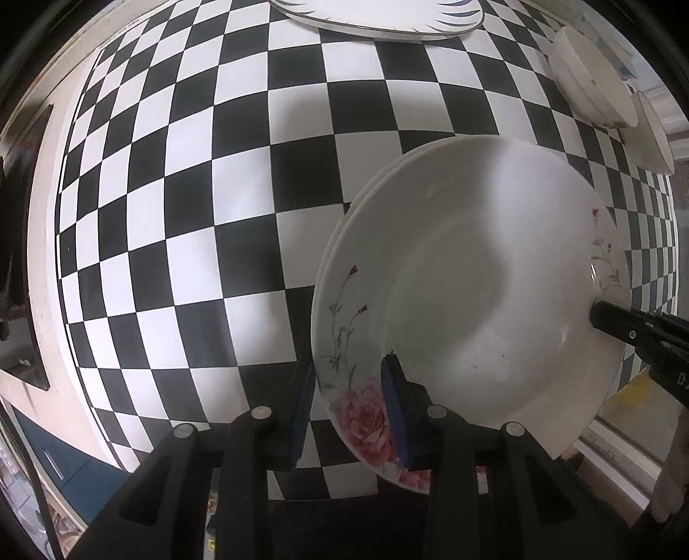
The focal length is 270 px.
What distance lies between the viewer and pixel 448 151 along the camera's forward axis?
9.3 cm

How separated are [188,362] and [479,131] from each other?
0.243 meters

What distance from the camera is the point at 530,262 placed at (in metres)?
0.142

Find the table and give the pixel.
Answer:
(43, 241)

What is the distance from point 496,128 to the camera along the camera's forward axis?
13.3 centimetres

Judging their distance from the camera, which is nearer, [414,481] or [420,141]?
[414,481]

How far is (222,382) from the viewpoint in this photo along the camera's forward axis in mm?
149

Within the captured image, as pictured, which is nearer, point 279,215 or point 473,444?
point 473,444

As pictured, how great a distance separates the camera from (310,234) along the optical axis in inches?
5.48

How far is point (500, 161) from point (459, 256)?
2.35 inches

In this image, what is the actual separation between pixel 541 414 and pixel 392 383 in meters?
0.140

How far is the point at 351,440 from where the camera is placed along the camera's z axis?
0.109 meters

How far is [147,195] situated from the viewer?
13.2 cm

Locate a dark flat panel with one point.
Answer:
(22,267)

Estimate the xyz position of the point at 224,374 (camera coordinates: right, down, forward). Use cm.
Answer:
(-7.6, 5.1, 14.9)

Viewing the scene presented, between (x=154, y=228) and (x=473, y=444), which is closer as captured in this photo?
(x=473, y=444)

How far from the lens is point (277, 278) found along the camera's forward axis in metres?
0.142

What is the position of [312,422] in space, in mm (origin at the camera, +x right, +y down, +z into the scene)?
(-21, 83, 155)

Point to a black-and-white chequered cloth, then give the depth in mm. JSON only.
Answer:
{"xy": [241, 207], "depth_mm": 136}

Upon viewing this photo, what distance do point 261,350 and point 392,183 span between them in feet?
0.375
